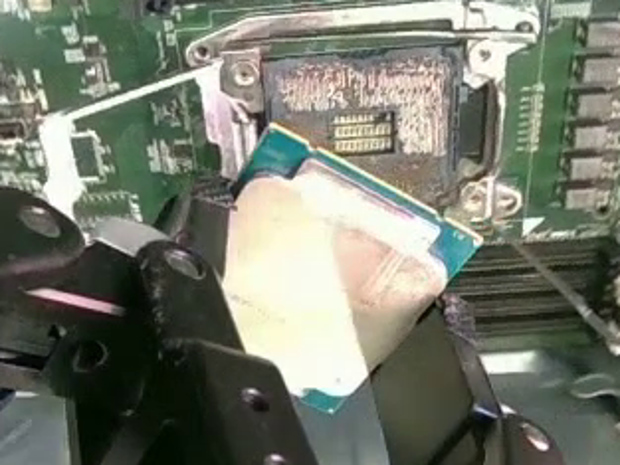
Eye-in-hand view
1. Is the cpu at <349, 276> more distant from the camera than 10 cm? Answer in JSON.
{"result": true}
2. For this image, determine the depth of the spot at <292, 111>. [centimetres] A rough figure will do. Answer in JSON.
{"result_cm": 24}
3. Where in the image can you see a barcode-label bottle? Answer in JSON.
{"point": null}
